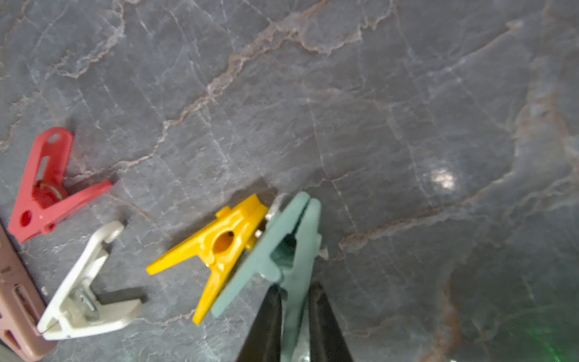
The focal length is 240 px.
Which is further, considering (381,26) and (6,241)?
(6,241)

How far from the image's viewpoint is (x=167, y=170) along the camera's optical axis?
0.098 meters

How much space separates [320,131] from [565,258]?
0.080 m

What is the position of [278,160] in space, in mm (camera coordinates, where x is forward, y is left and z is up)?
(86, 4, 7)

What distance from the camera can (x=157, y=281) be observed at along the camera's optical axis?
0.116m

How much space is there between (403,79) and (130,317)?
0.466 ft

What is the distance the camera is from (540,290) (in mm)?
78

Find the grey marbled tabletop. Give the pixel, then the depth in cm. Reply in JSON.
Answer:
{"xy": [427, 100], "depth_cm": 7.1}

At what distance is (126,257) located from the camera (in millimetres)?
116

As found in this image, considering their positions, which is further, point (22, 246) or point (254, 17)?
point (22, 246)

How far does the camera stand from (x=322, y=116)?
0.079m

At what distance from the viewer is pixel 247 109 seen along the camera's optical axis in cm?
8.3

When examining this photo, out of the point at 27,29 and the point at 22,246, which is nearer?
the point at 27,29

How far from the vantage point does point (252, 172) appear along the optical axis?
89 millimetres

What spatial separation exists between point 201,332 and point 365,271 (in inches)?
3.20

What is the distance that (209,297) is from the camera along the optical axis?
9.6 centimetres

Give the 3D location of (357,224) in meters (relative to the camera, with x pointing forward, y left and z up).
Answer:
(0.085, -0.023, -0.013)

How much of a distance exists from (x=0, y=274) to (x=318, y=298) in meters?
0.161
